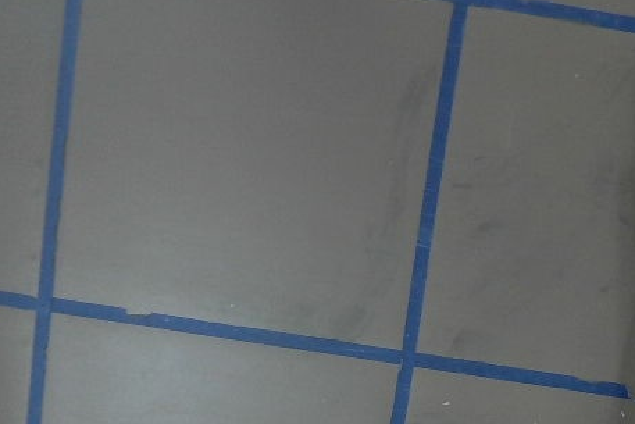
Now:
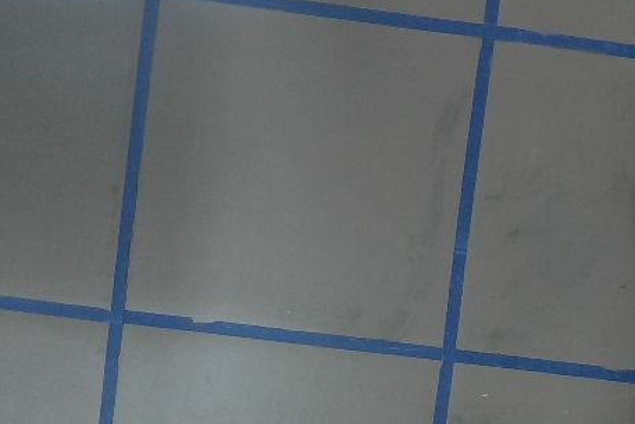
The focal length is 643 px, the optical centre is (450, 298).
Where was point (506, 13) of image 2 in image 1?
out of view
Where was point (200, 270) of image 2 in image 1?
[135, 257]
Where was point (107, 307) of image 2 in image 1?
[34, 294]
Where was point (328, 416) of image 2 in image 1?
[274, 420]
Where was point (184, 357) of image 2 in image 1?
[117, 352]
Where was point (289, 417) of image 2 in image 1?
[232, 420]
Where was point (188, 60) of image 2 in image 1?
[121, 20]
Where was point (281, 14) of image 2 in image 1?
out of view
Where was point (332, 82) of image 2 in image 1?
[283, 49]
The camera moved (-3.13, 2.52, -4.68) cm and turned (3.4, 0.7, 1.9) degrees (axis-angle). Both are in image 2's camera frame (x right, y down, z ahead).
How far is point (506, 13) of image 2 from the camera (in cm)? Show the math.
In image 1: out of view, so can't triangulate
Estimated depth ≈ 46.6 cm
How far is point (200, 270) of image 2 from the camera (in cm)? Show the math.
In image 1: (135, 257)
Lens distortion: small
With the camera's turn undone = (135, 257) rotated by (-3.4, -0.7, -1.9) degrees = (125, 306)
Disparity in x = 125 - 200 = -75 px
Pixels from centre = 125 - 450 = -325 px
Depth = (focal length · move right - pixels from centre · move ahead) / disparity = (643 · (-3.13) - (-325) · (-4.68)) / (-75) = (-2012.59 - 1521) / (-75) = -3533.59 / (-75) = 47.1 cm
